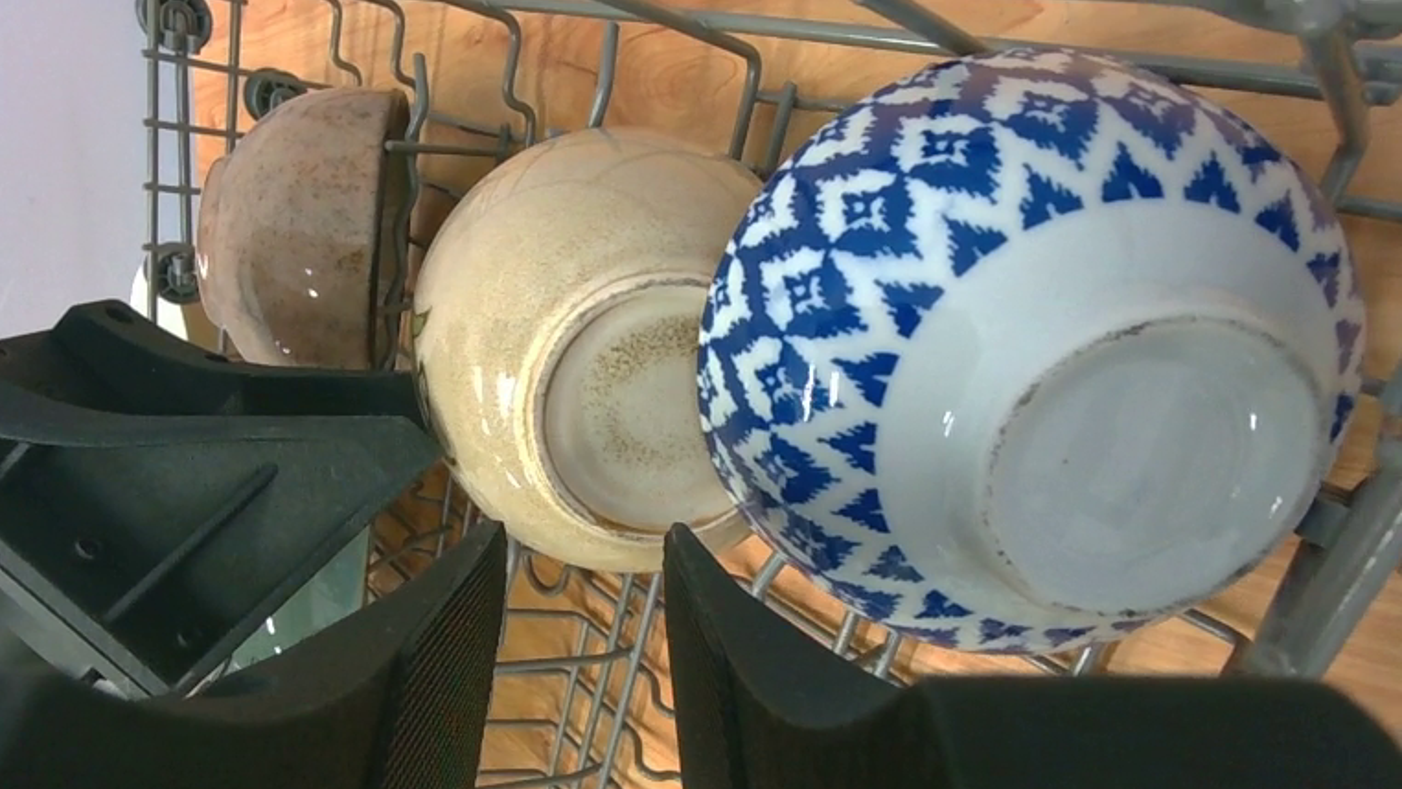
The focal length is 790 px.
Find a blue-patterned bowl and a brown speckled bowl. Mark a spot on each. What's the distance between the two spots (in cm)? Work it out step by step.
Blue-patterned bowl: pixel (1031, 337), depth ≈ 10.3 cm
Brown speckled bowl: pixel (304, 190), depth ≈ 25.8 cm
Offset in the image plane ≈ 17.0 cm
Depth offset = 25.8 - 10.3 = 15.5 cm
Distance = √(offset in the image plane² + depth offset²) = √(17.0² + 15.5²) = 23.0 cm
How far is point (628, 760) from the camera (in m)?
0.322
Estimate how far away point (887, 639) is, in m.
0.230
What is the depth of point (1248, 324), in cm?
9.9
